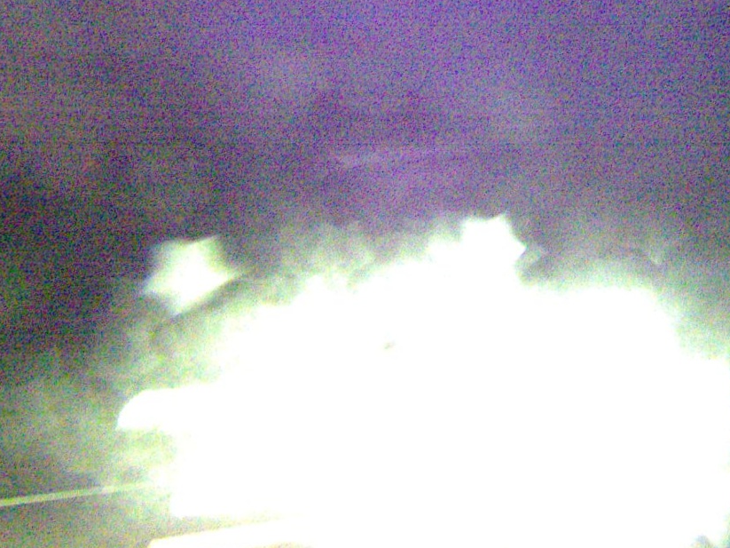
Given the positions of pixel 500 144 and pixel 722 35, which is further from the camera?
pixel 722 35

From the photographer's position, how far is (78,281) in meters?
8.95

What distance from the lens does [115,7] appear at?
10.4 m

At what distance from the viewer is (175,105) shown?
9.63m

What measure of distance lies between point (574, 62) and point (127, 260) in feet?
20.0

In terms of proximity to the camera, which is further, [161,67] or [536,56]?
[536,56]

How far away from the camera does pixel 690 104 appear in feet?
49.6

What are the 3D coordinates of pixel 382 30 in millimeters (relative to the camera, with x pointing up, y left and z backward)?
(3160, -260, -11707)

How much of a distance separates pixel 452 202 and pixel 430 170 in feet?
2.58

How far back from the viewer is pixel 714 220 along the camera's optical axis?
45.6 feet

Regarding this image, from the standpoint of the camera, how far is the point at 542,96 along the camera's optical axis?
11284 mm

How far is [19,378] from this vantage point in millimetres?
8609

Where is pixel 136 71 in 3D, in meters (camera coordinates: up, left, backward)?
(2.10, 2.44, -9.58)

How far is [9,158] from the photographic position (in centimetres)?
835

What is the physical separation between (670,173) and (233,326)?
638 cm

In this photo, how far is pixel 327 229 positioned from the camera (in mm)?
9207

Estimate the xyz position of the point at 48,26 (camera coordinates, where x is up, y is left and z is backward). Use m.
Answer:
(2.75, 3.61, -10.32)

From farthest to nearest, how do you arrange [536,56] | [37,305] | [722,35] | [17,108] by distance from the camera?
[722,35]
[536,56]
[17,108]
[37,305]

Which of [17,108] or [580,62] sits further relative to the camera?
[580,62]

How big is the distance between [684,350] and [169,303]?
6.45 metres

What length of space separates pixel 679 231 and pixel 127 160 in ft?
27.5

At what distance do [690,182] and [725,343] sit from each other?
10195 mm

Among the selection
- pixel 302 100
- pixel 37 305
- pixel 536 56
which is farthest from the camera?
pixel 536 56
